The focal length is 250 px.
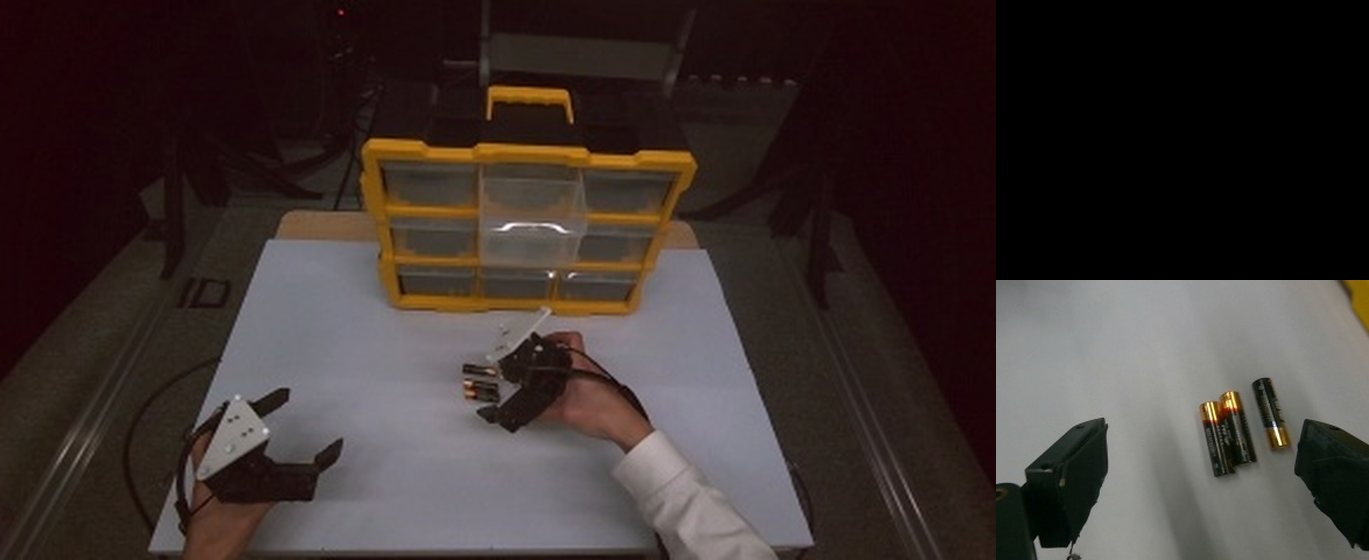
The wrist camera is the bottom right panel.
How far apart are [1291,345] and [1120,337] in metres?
0.135

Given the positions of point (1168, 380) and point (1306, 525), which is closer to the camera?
point (1306, 525)

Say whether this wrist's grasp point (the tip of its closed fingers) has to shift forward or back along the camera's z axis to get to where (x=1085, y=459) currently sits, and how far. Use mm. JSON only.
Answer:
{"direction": "back", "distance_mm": 37}

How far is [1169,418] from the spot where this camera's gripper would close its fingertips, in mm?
69

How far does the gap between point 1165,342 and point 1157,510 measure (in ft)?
0.407

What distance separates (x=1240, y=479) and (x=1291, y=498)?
0.035 metres

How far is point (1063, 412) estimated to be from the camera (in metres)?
0.178

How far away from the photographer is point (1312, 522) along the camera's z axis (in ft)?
0.529

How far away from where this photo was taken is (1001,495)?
0.061m

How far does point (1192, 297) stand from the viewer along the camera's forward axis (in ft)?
0.698

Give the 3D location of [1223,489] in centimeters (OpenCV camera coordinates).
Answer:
(2.7, 4.5, 16.6)

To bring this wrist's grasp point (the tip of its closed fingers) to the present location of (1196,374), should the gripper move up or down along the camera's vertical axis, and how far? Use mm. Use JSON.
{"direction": "up", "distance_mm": 40}

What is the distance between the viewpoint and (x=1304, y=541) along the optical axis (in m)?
0.158

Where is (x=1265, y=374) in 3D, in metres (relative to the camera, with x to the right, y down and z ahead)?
(0.063, -0.034, 0.192)

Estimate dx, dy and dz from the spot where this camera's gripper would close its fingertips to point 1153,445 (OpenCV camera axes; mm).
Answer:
(-26, 11, 61)

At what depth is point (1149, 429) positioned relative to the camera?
176 millimetres

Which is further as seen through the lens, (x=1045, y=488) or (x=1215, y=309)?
(x=1215, y=309)

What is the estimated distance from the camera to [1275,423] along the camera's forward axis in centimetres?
16.8

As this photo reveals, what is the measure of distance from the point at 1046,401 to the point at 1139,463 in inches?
3.20

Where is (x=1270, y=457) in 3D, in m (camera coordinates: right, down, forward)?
(0.060, 0.026, 0.173)

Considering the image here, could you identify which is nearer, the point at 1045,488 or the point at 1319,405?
the point at 1045,488

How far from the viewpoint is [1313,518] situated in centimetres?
16.2

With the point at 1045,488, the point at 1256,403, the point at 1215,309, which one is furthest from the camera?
the point at 1215,309

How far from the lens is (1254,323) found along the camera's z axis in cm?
20.6

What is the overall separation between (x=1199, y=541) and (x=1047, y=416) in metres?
0.132

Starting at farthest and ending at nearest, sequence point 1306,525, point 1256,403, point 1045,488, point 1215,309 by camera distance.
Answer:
point 1215,309 → point 1256,403 → point 1306,525 → point 1045,488
